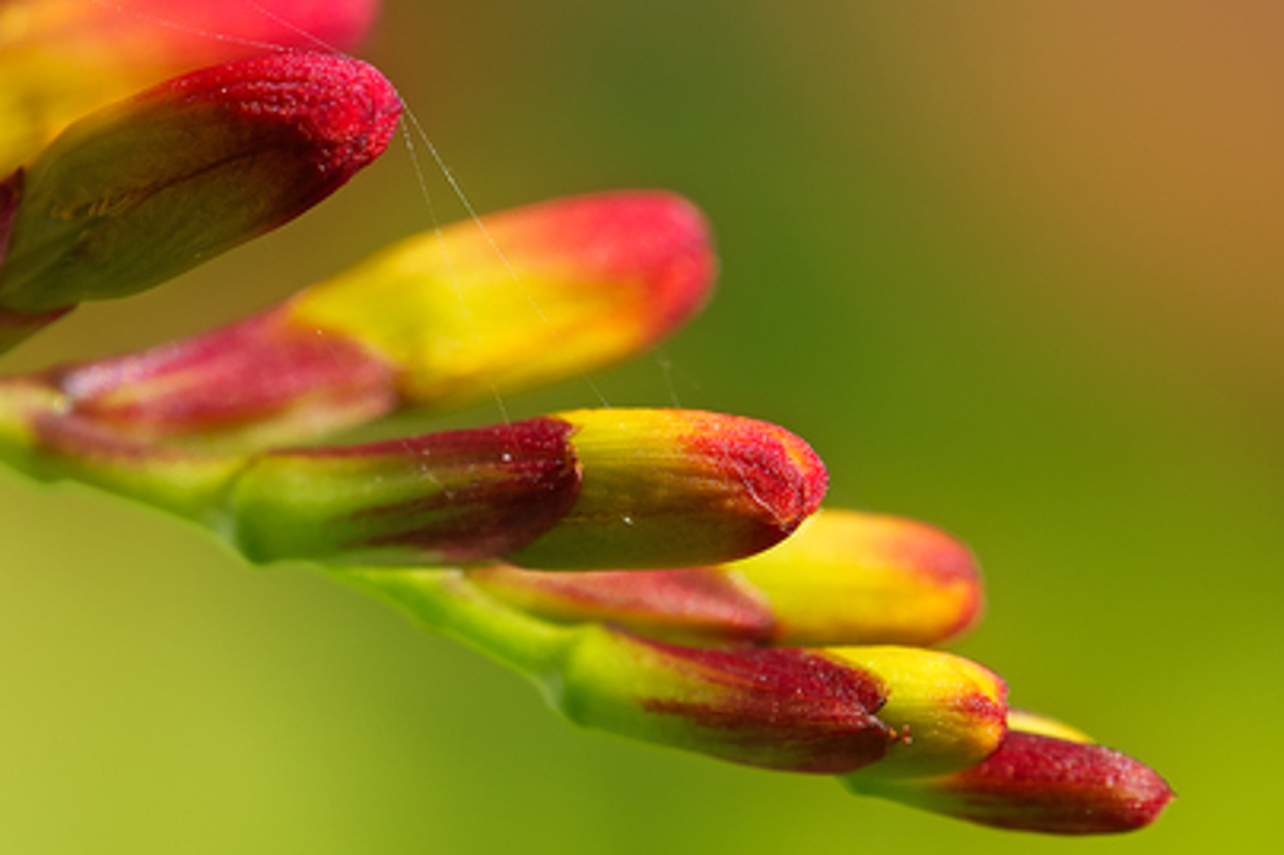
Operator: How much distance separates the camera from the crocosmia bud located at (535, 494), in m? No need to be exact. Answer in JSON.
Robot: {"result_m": 0.08}
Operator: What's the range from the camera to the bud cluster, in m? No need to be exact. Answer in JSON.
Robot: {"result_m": 0.08}
